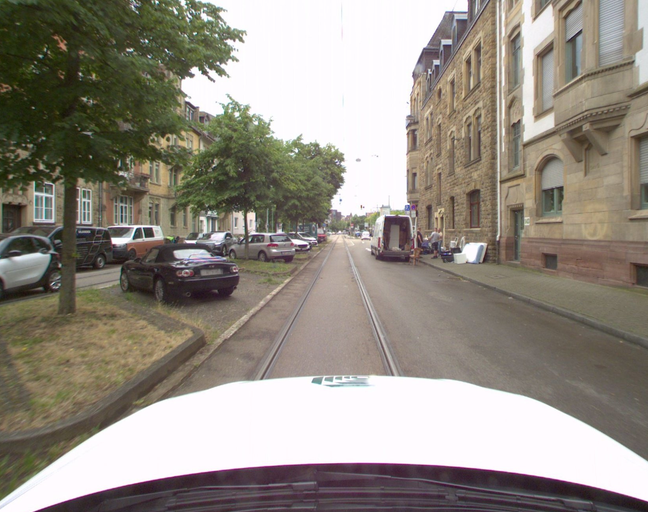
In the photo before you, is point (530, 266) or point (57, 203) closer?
point (530, 266)

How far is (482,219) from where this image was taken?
58.5 feet

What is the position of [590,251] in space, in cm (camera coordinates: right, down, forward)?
(739, -15, 1032)

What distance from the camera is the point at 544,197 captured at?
13167mm

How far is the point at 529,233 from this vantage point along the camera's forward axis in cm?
1385

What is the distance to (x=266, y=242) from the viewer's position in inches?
724

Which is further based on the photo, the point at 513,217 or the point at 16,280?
the point at 513,217

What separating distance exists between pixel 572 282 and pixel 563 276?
990mm

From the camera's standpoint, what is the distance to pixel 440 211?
25.7m

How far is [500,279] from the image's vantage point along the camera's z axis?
41.3 feet

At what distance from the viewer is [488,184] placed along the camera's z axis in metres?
17.1

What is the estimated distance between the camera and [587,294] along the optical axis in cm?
896

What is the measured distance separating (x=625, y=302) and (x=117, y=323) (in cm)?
950

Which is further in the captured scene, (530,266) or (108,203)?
(108,203)

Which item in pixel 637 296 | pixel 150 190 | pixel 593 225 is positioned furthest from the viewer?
pixel 150 190

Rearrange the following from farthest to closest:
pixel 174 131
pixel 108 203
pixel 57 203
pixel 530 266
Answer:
pixel 108 203 → pixel 57 203 → pixel 530 266 → pixel 174 131

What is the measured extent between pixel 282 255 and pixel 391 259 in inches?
274

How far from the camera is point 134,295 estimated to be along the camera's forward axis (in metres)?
7.93

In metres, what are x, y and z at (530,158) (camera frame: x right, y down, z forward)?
(7.59, -3.52, 13.54)

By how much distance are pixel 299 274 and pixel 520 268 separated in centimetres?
843

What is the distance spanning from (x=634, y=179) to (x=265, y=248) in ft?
46.0

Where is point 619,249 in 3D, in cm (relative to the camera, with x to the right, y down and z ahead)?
(733, -18, 920)

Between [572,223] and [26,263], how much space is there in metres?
14.7
